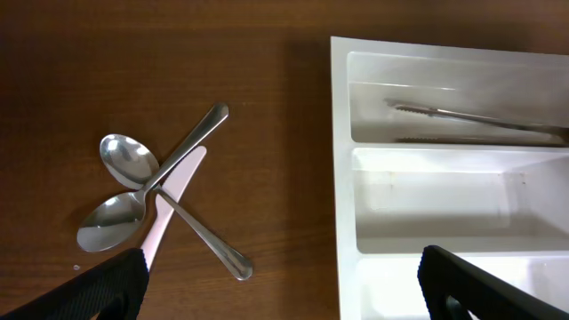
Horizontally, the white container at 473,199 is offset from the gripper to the right.
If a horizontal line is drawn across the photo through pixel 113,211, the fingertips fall below it.
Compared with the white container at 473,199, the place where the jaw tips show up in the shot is lower.
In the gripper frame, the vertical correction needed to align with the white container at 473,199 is 111 mm down.
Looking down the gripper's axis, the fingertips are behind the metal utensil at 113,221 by 143 mm.
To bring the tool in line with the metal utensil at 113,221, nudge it left.
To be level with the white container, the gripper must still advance 203 mm.
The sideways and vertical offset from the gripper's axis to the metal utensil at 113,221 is 160 mm left and 96 mm down.
